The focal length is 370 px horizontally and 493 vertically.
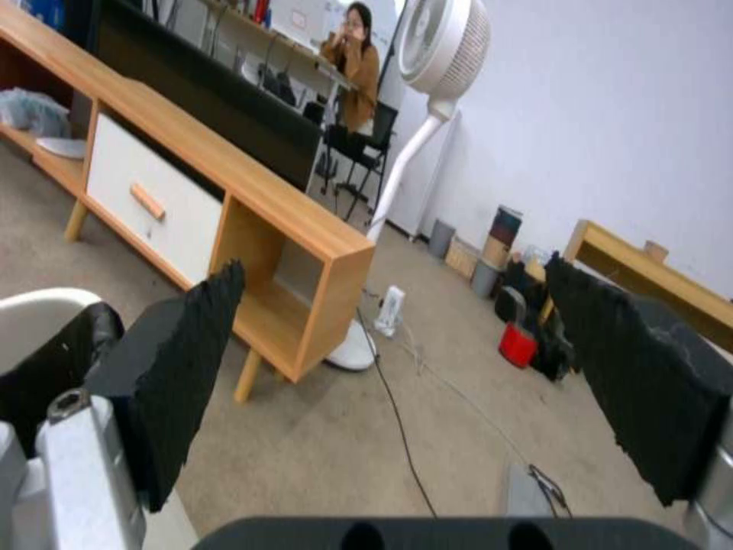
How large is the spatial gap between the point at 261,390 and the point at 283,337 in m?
0.161

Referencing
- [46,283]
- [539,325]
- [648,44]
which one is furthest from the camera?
[648,44]

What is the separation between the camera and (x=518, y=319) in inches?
92.39

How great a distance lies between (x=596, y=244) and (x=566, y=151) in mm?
1269

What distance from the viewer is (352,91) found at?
2.778 metres

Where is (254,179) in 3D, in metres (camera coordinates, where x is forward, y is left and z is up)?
(1.050, 0.318, 0.202)

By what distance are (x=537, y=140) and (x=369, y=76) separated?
1.803 m

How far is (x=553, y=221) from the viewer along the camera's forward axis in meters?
3.656

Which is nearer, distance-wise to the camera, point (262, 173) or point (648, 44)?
point (262, 173)

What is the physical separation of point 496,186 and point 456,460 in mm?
2989

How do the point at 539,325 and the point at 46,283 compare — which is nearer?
the point at 46,283

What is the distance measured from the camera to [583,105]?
3.467 m

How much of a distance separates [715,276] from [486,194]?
203.3 cm

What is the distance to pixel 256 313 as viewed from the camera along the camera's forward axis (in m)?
1.007

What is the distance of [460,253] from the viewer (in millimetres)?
3566

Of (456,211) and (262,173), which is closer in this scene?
(262,173)

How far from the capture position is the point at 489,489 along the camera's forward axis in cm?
118.8

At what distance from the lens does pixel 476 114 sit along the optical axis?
379.1 centimetres

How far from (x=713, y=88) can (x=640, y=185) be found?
745 millimetres

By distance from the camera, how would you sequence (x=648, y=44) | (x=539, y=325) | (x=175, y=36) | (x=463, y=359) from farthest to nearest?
1. (x=648, y=44)
2. (x=539, y=325)
3. (x=463, y=359)
4. (x=175, y=36)

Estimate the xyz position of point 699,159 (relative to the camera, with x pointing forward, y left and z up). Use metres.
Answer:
(3.224, -2.893, 0.753)

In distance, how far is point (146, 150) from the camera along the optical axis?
3.254 ft

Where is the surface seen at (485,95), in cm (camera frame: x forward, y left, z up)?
(374.5, -119.9, 135.4)
